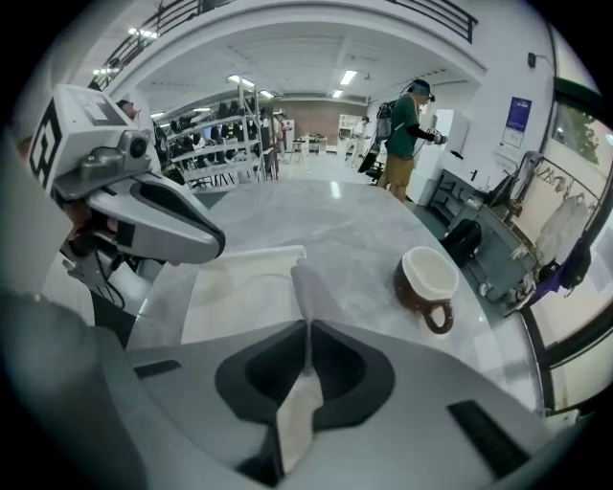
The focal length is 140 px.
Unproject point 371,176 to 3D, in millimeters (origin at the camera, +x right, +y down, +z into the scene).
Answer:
(1386, -1615, 2872)

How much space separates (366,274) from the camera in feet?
0.829

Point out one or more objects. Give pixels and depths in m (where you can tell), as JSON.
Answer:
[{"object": "person", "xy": [408, 125]}, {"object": "box", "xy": [238, 297], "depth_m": 0.144}, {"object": "cloth", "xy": [301, 413]}]

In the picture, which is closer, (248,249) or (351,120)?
(248,249)

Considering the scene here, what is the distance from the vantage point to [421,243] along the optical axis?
1.037ft

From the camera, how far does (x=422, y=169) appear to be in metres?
1.928

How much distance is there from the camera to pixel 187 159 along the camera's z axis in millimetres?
2121

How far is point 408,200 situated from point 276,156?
2.782 m

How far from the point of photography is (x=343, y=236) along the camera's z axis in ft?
1.060

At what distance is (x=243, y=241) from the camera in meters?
0.304

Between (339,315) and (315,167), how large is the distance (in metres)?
4.285

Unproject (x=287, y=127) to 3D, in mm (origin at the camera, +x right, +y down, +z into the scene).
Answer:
(-644, -3738, 3656)

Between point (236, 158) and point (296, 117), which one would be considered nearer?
point (236, 158)

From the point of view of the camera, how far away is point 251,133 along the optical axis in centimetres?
200.0

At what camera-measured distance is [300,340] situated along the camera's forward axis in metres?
0.090

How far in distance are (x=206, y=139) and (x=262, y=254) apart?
335.7 centimetres

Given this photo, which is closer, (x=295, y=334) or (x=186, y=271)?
(x=295, y=334)

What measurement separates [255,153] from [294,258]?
2.897m
